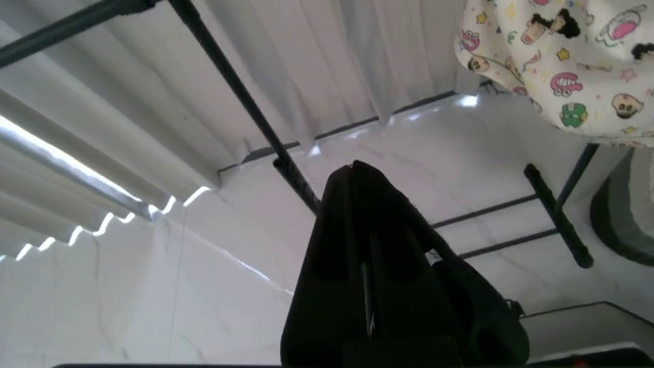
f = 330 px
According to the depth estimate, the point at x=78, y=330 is 1.55 m from the camera.
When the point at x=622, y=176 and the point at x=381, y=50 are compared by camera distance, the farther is the point at x=381, y=50.
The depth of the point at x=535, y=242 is 1.12 m.
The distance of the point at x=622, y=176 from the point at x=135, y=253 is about 1.98 m.
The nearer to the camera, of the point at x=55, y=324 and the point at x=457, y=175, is the point at x=457, y=175.
